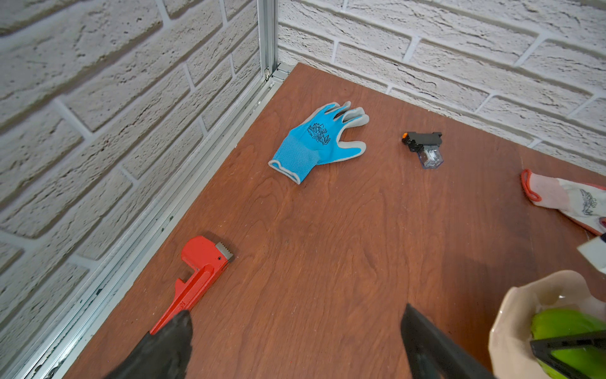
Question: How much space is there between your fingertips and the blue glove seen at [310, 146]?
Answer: 31.6 centimetres

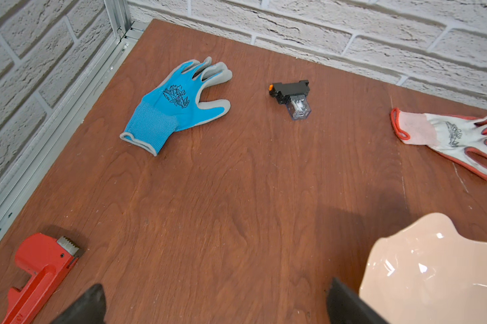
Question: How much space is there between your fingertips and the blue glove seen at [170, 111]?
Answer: 31.1 centimetres

